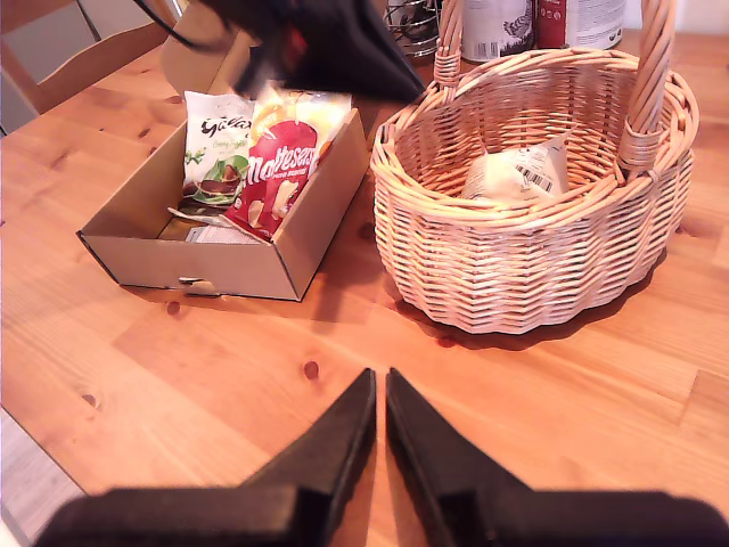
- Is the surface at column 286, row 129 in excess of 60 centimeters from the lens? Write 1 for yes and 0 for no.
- 0
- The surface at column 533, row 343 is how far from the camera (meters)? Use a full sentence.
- Seen from the camera, the surface at column 533, row 343 lies at a depth of 0.358 meters.
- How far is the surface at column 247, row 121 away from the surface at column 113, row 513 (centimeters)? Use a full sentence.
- In the real scene, the surface at column 247, row 121 and the surface at column 113, row 513 are separated by 51.8 centimeters, point to point.
